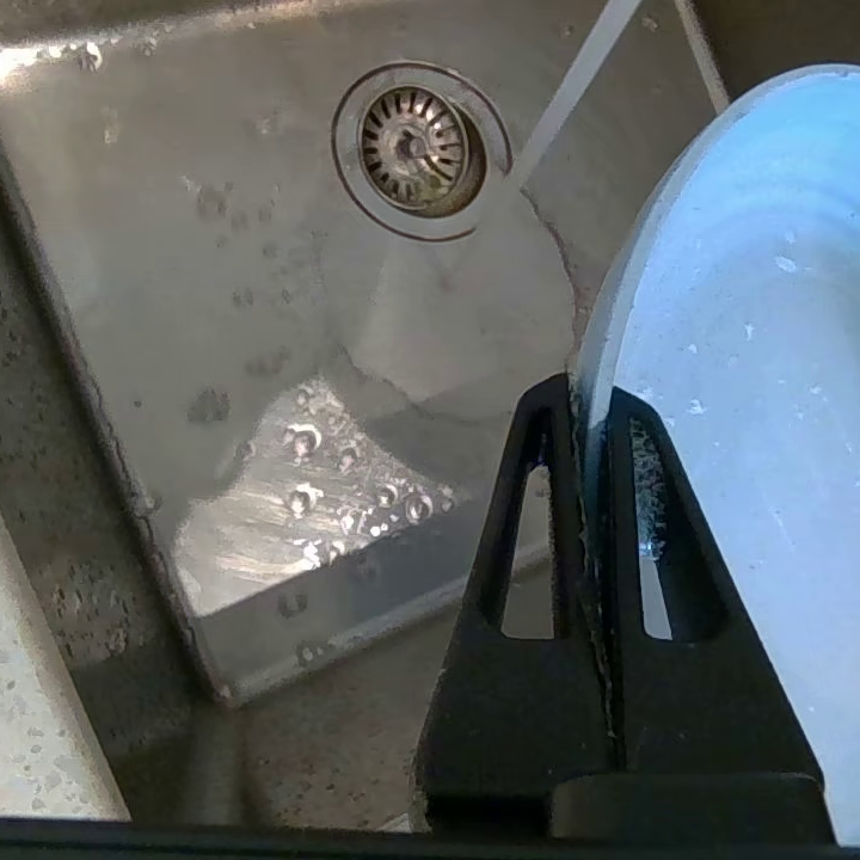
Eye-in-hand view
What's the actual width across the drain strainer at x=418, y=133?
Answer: 101 millimetres
